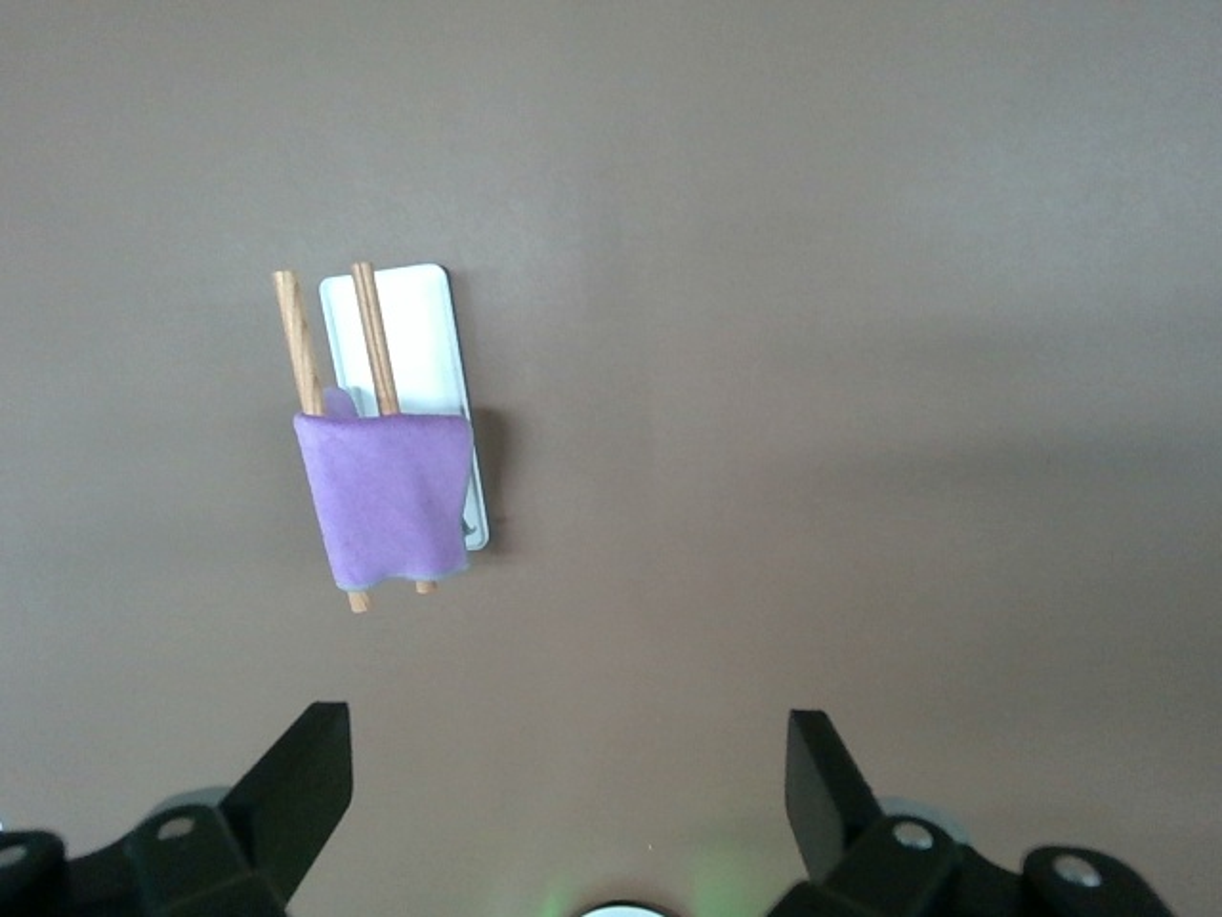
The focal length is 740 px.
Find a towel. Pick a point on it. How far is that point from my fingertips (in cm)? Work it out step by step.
Where the fingertips would meet: at (570, 746), depth ≈ 16.4 cm
Towel: at (388, 476), depth ≈ 51.2 cm
Ahead = object depth - fingertip depth = 51.2 - 16.4 = 34.8 cm
Right of the fingertips ≈ -14.8 cm
Down from the fingertips ≈ -5.5 cm
Straight-line distance = √(ahead² + right² + down²) = √(34.8² + (-14.8)² + (-5.5)²) = 38.2 cm
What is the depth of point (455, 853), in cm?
72.0
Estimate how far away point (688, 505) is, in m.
0.616
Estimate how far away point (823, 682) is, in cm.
64.0
